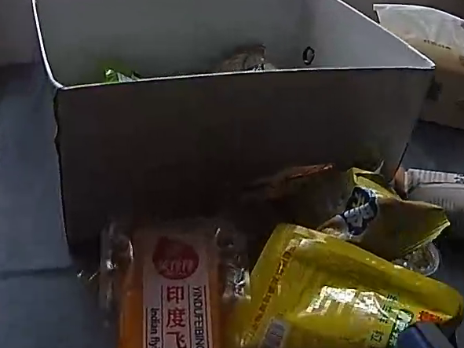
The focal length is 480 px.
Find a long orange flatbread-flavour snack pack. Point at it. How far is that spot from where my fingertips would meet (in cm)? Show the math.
Where the fingertips would meet: at (199, 312), depth ≈ 13.1 cm
Long orange flatbread-flavour snack pack: at (174, 342), depth ≈ 24.1 cm
Ahead = object depth − fingertip depth = 24.1 − 13.1 = 11.0 cm
Right of the fingertips ≈ -1.3 cm
Down from the fingertips ≈ 4.6 cm
Total distance = √(ahead² + right² + down²) = √(11.0² + (-1.3)² + 4.6²) = 12.0 cm
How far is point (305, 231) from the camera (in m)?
0.281
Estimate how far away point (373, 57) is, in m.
0.409
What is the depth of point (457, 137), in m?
0.505
